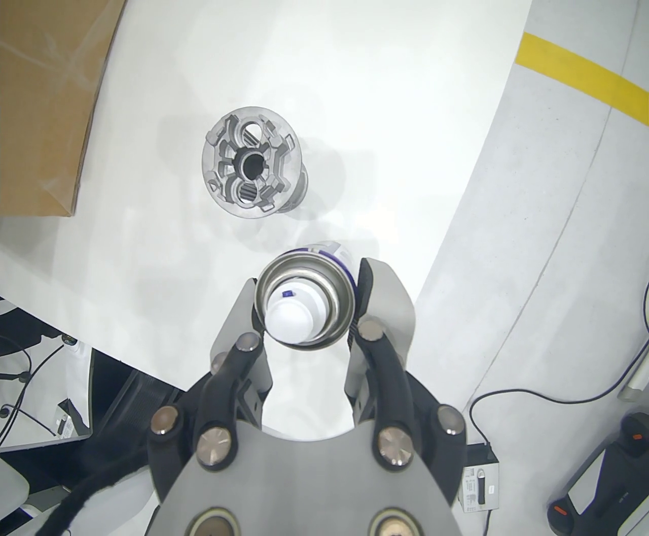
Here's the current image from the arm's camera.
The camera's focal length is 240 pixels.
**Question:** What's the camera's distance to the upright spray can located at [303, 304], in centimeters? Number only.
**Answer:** 8.4

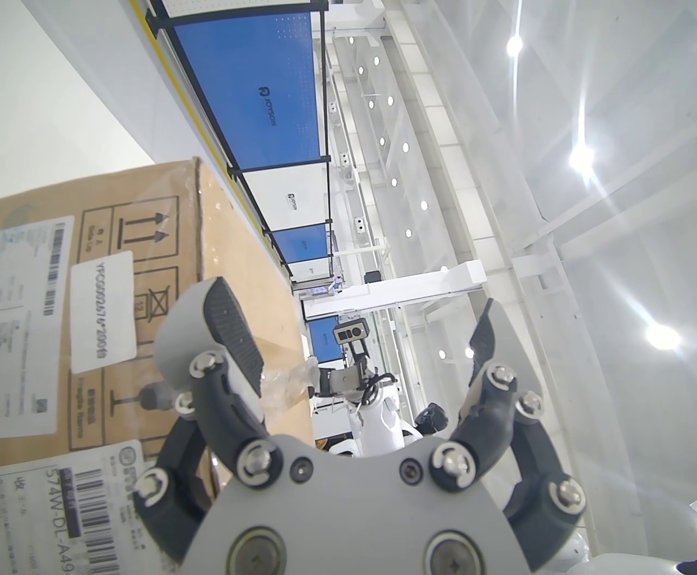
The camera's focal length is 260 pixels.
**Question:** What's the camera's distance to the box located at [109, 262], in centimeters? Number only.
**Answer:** 11.4

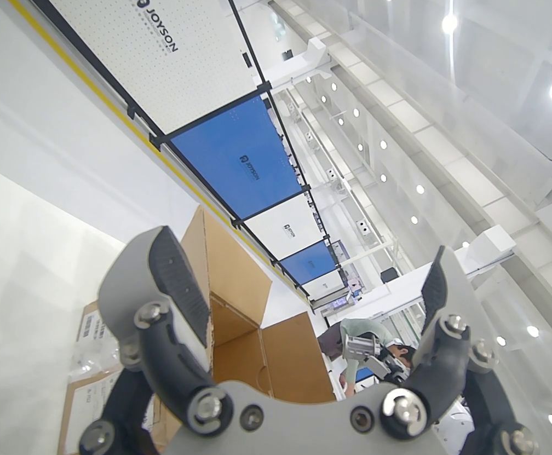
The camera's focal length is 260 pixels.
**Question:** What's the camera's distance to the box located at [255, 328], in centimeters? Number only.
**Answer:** 61.3

